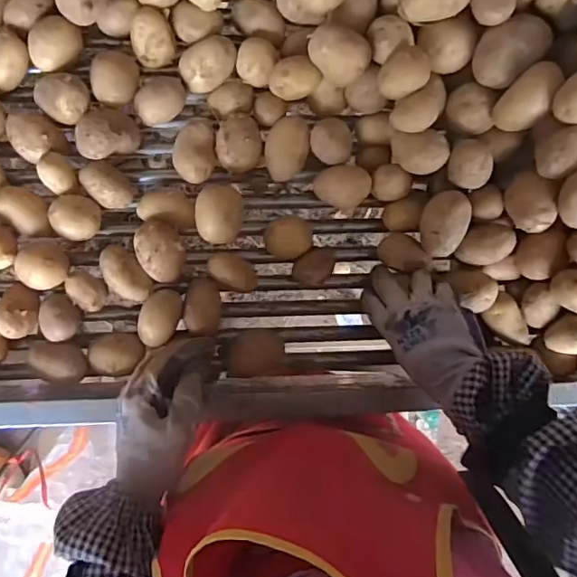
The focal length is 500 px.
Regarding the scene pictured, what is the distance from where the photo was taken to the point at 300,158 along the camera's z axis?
0.544 metres

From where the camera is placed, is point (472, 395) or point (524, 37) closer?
point (472, 395)

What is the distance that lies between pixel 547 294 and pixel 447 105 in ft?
0.729

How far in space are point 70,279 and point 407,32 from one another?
16.87 inches

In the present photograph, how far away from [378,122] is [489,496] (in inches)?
15.07

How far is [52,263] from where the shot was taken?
1.609 ft

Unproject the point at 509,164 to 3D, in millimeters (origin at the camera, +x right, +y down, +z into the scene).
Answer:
(225, -130, 542)

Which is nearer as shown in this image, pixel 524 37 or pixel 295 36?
pixel 524 37

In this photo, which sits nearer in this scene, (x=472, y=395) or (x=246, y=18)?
(x=472, y=395)

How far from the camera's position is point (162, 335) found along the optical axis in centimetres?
51.9

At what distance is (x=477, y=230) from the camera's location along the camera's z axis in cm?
55.3

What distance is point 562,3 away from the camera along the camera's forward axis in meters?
0.497

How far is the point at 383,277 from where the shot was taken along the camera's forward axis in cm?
55.8

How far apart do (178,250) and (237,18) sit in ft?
0.870

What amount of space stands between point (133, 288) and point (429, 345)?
303 mm

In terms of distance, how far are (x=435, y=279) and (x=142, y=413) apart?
322 mm

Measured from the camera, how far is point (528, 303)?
57.3cm

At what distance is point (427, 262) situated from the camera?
1.843 feet

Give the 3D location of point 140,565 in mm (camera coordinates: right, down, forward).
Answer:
(-113, 209, 377)

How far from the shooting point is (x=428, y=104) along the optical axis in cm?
50.4

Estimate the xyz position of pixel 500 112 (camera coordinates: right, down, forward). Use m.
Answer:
(0.209, -0.177, 0.523)
